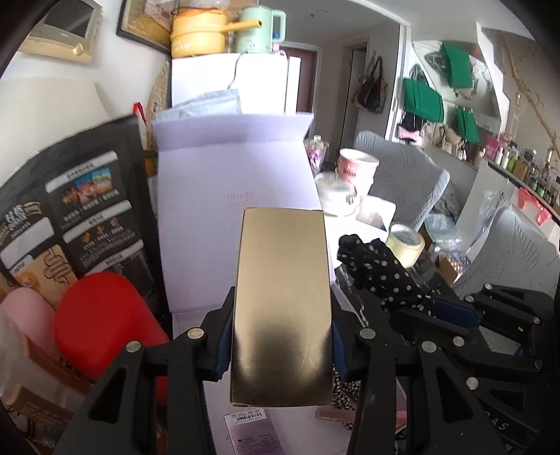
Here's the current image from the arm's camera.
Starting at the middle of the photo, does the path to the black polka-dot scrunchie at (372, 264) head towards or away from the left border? away from
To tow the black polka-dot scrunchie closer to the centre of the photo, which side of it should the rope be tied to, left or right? left
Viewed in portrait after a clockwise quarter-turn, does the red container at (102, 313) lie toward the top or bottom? top
